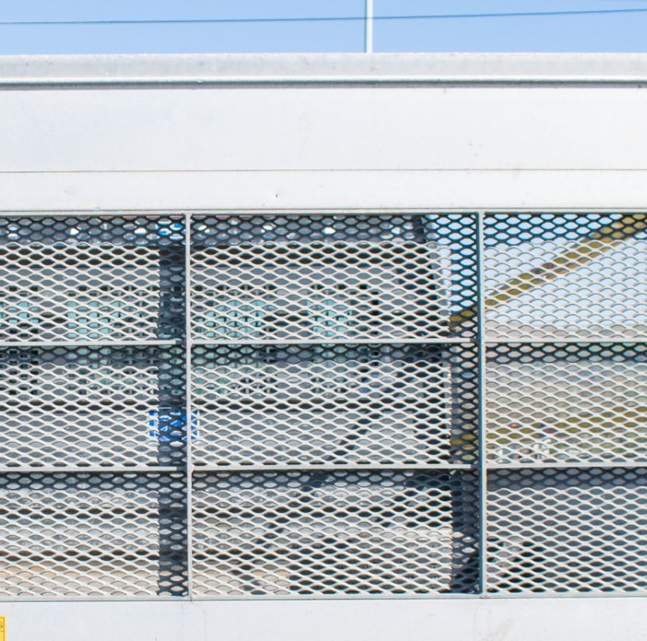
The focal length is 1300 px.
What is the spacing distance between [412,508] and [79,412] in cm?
83

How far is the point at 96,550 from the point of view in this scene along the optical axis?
3.03 meters

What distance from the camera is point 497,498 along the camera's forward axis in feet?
10.3

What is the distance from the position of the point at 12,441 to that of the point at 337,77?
3.79ft

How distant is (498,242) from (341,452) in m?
0.62

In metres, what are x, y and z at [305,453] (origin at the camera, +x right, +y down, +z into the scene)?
(-0.04, 0.32, 3.10)

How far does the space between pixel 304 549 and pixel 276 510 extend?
111mm

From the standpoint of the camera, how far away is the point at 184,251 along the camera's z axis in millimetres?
3061

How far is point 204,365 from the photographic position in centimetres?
309

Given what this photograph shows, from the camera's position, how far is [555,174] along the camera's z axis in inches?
125

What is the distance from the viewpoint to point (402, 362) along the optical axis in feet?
10.4

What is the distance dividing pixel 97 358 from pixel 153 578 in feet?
1.77

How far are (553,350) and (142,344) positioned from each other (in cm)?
99

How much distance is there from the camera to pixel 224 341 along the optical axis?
3.08 metres

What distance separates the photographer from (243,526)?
3068 millimetres

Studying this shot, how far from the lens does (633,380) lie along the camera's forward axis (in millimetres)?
3213

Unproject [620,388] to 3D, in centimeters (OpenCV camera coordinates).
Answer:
(70, 16, 321)

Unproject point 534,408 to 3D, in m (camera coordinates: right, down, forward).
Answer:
(0.50, 0.21, 3.17)
